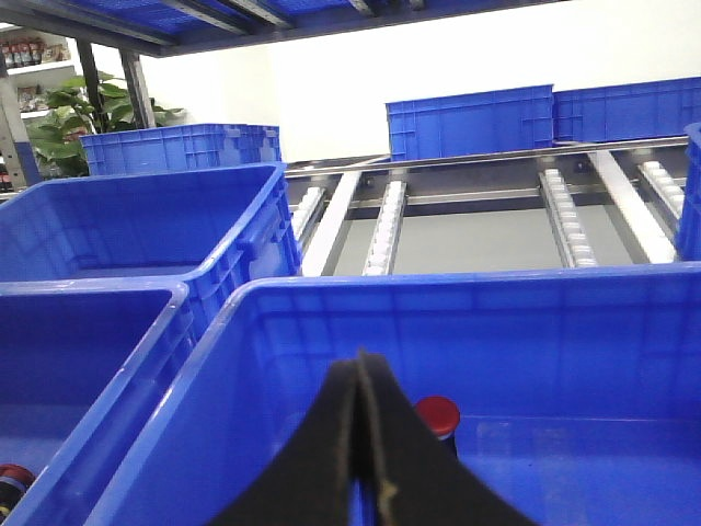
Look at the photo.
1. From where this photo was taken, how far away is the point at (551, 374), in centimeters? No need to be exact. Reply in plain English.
It's about 48 cm away.
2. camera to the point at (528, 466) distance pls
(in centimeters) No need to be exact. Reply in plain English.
I'd estimate 47 cm.
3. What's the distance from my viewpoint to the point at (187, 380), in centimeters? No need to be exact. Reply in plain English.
Depth: 39 cm.
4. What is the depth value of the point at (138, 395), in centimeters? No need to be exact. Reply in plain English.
Close to 42 cm.
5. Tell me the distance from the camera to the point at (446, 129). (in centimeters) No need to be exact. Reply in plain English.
146 cm from the camera.
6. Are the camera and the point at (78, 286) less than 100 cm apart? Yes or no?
yes
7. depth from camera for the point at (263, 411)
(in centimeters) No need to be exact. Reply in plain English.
The depth is 52 cm.
